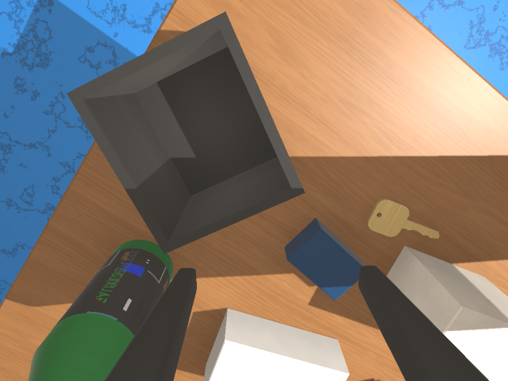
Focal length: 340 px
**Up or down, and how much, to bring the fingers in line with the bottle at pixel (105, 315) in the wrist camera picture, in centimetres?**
Down: 4.3 centimetres

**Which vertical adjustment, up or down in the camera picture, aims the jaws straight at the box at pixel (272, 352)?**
Down

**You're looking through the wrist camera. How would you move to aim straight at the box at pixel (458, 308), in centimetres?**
Right: 11.2 centimetres; down: 5.0 centimetres

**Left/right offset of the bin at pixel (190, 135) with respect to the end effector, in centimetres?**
Left: 5.5 centimetres

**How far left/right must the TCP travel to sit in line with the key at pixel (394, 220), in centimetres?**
Right: 10.0 centimetres

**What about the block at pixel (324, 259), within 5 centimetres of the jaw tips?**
No

